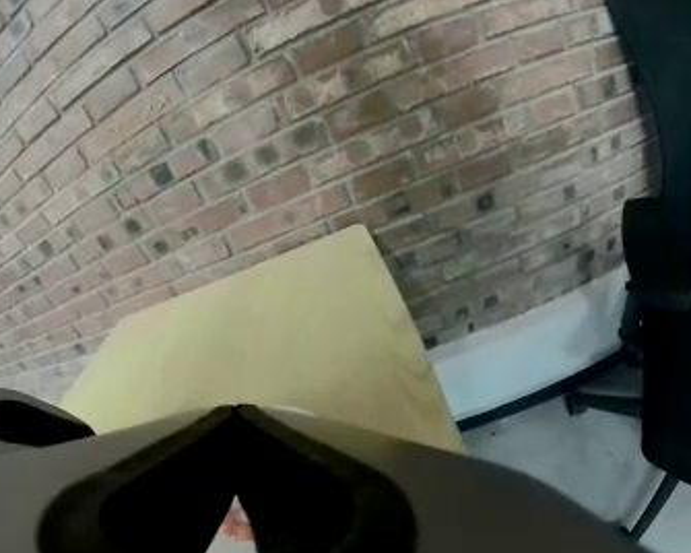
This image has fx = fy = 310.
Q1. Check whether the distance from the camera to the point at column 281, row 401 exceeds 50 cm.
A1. nope

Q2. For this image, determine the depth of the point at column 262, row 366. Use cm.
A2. ~36 cm

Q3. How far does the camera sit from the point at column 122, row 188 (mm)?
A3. ~469 mm

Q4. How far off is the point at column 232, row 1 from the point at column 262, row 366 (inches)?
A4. ~21 in

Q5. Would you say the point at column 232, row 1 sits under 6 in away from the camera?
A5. nope

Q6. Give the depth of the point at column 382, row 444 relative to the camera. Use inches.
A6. ~3 in

